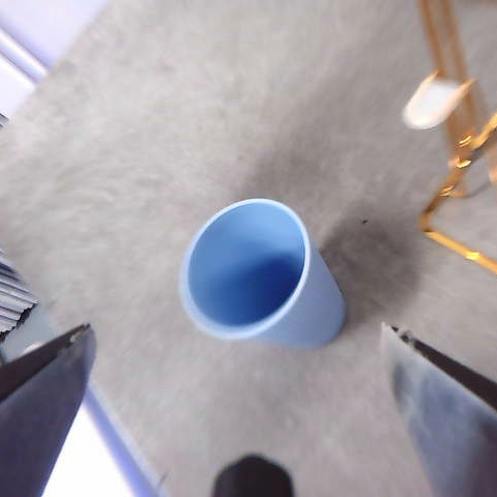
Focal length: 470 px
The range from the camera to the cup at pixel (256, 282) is 13.3 in.
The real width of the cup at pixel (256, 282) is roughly 3.7 in.
